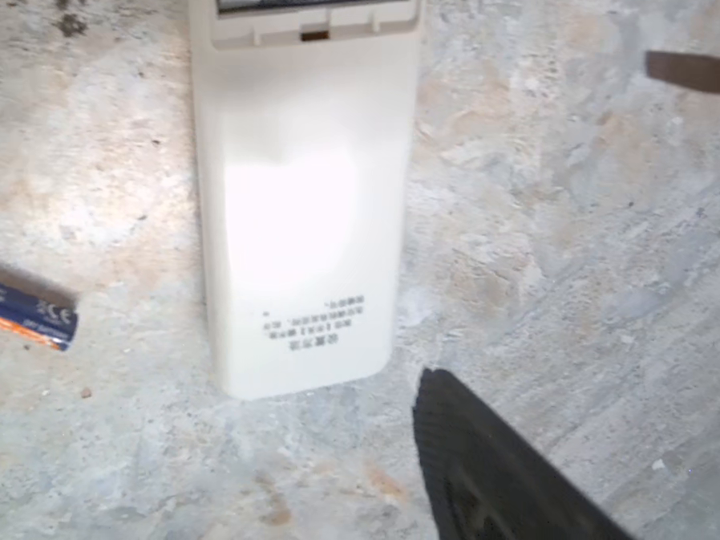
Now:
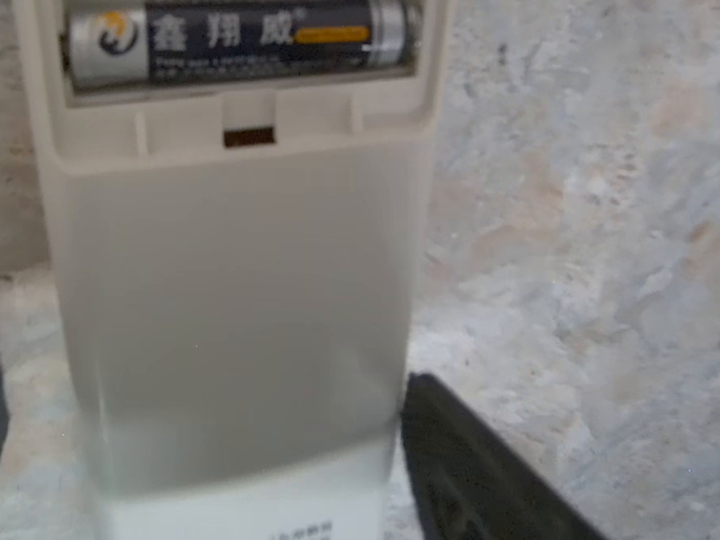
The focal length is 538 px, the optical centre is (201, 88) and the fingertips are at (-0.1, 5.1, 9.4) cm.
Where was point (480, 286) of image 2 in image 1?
[457, 154]
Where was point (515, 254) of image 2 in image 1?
[480, 132]
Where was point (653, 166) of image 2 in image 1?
[568, 69]
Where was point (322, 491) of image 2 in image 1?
[357, 274]
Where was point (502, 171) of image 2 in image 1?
[468, 72]
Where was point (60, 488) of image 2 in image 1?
[178, 298]
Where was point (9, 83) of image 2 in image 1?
[167, 14]
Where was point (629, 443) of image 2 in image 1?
[571, 282]
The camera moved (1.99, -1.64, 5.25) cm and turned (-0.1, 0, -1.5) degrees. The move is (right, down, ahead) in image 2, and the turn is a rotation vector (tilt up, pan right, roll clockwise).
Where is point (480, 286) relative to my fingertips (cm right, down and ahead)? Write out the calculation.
In image 1: (457, 154)
Lens distortion: small
Corrected for the turn = (457, 154) rotated by (0.1, 0, 1.5) degrees = (455, 160)
Disparity in y = 160 - 286 = -126 px
Pixels from centre = 160 - 88 = 72 px
Depth = (focal length · move down - pixels from centre · move ahead) / disparity = (538 · (-1.64) - 72 · 5.25) / (-126) = (-882.32 - 378) / (-126) = -1260.32 / (-126) = 10.0 cm
Right of the camera ≈ 5.2 cm
Down from the camera ≈ 3.4 cm
Offset = (right, down, depth) - fingertips = (5.2, 3.4, 10.0) - (-0.1, 5.1, 9.4) = (5.3, -1.7, 0.6) cm
Between the fingers? no
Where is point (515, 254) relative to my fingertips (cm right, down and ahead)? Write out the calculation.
In image 1: (480, 132)
Lens distortion: small
Corrected for the turn = (480, 132) rotated by (0.1, 0, 1.5) degrees = (479, 138)
Disparity in y = 138 - 254 = -116 px
Pixels from centre = 138 - 88 = 50 px
Depth = (focal length · move down - pixels from centre · move ahead) / disparity = (538 · (-1.64) - 50 · 5.25) / (-116) = (-882.32 - 262.5) / (-116) = -1144.82 / (-116) = 9.9 cm
Right of the camera ≈ 5.8 cm
Down from the camera ≈ 2.8 cm
Offset = (right, down, depth) - fingertips = (5.8, 2.8, 9.9) - (-0.1, 5.1, 9.4) = (5.9, -2.3, 0.5) cm
Between the fingers? no
